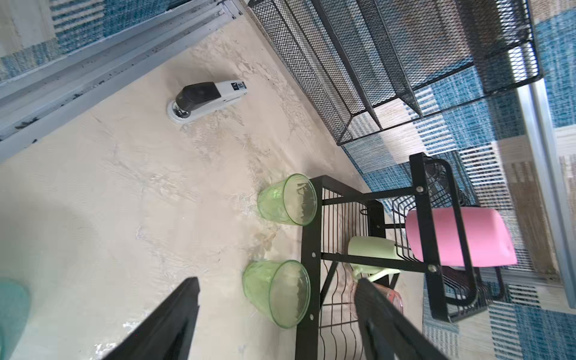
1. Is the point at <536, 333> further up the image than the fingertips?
No.
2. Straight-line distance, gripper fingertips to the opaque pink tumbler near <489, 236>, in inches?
12.3 in.
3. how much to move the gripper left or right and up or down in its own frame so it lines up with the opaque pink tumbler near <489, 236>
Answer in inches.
10.6 in to the right / 3.7 in down.
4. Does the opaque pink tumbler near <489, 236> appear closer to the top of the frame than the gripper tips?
Yes.
